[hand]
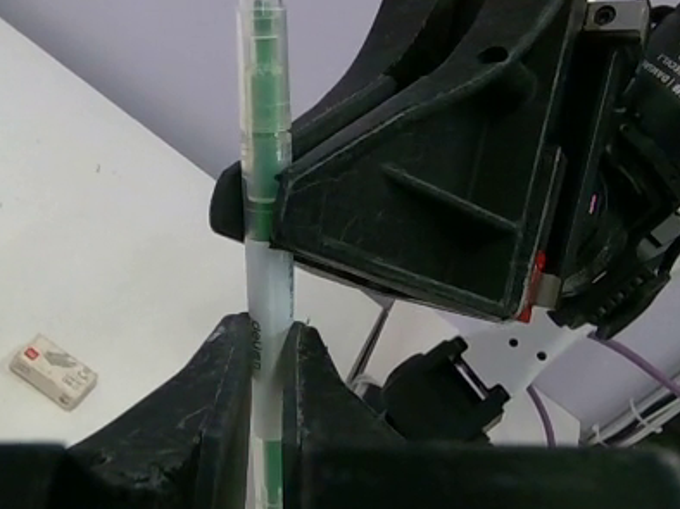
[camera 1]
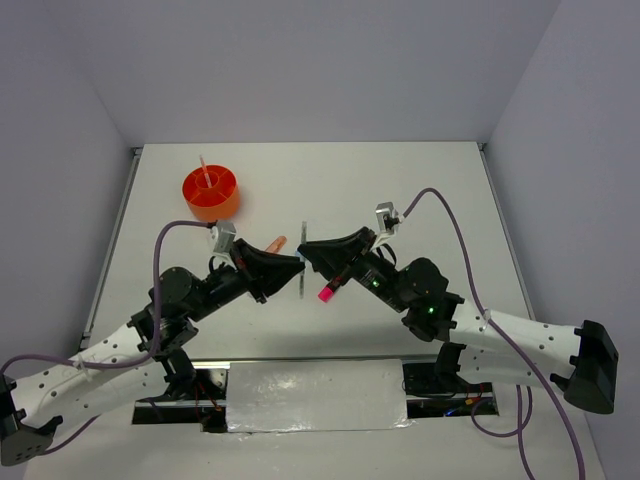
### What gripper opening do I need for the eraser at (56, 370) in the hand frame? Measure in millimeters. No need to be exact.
It measures about 32 mm.

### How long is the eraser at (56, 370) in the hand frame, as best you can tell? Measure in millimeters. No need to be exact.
That's around 56 mm.

